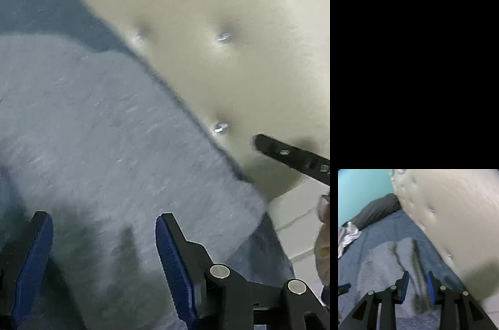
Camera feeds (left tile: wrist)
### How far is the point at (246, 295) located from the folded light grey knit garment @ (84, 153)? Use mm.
169 mm.

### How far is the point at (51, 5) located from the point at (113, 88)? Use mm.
229 mm.

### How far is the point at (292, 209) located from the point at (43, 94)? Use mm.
423 mm.

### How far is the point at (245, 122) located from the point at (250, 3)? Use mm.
177 mm.

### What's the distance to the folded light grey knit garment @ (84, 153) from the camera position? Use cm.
20.6 cm.

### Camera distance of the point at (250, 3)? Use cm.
33.1 cm.

